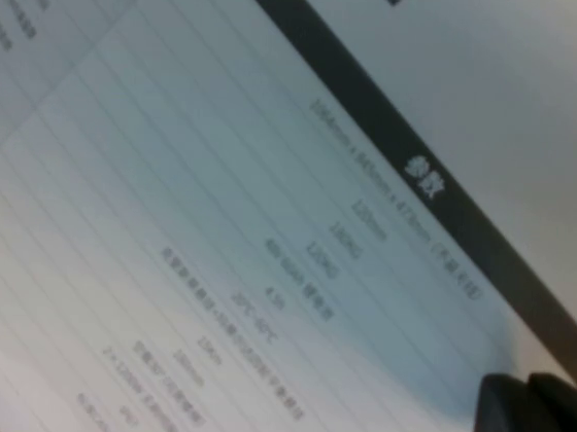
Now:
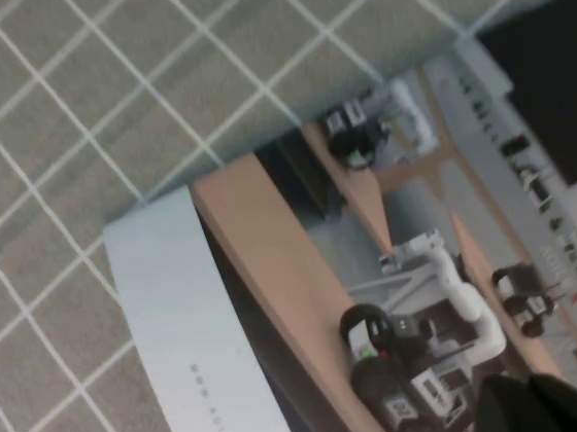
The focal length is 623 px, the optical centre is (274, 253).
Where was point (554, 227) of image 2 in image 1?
out of view
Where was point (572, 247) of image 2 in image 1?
out of view
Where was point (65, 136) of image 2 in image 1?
out of view
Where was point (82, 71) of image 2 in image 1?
out of view
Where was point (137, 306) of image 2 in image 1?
out of view
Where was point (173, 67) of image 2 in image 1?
out of view
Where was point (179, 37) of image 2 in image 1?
out of view
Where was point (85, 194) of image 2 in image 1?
out of view
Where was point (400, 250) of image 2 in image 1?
out of view
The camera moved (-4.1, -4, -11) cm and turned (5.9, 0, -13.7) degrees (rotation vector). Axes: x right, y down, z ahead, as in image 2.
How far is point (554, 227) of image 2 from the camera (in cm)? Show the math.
Match in image 1: out of view, so can't triangulate
Depth by eye ≈ 23.6 cm
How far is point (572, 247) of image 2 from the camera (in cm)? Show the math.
Match in image 1: out of view, so can't triangulate
Depth by eye ≈ 23.4 cm
